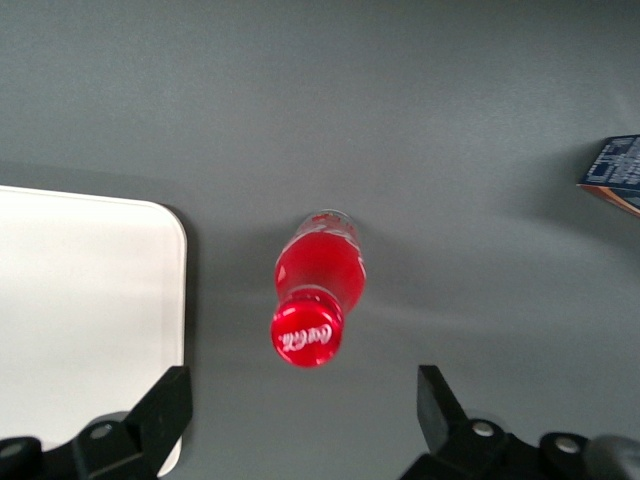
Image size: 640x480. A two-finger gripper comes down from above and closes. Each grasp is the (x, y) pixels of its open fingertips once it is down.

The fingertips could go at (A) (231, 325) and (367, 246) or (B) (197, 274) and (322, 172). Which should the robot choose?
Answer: A

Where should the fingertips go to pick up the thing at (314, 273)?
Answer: [[257, 283], [367, 299]]

